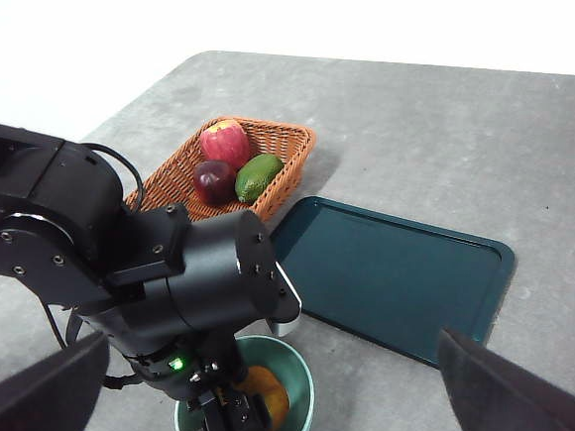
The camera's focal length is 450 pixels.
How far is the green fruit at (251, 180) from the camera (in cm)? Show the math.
True span ~ 7.4 cm
Edge pixels: (237, 195), (275, 157)
Apparent span = sqrt((275 - 237)**2 + (195 - 157)**2) = 54 px
Distance = focal length * true span / apparent span = 450 * 7.4 / 54 = 61.7 cm
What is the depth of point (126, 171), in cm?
76.1
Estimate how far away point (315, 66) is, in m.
0.873
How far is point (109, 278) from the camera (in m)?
0.241
